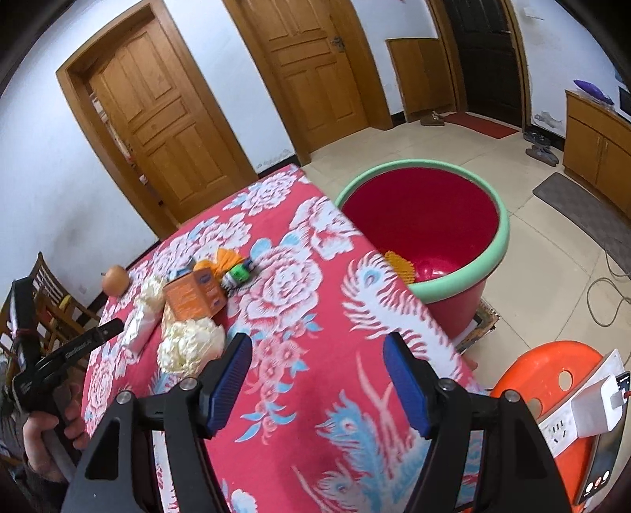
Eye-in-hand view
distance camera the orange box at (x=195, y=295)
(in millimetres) ~211 mm
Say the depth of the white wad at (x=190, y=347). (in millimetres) ~183 mm
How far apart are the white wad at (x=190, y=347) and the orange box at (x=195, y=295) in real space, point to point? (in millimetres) ~52 mm
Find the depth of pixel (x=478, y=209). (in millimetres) ~283 mm
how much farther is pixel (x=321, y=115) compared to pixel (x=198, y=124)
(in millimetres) ~359 mm
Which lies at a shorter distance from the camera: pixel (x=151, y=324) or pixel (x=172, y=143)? Pixel (x=151, y=324)
